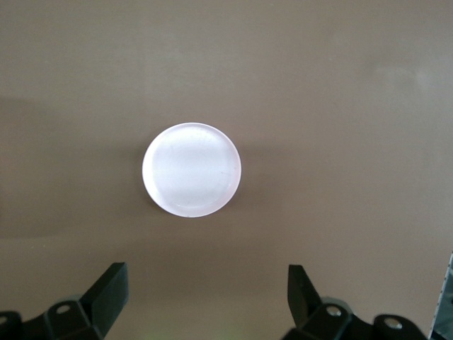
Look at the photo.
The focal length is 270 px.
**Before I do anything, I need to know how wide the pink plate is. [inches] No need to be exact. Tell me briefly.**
Something like 7 inches.

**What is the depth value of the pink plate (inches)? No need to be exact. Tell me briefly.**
21 inches.

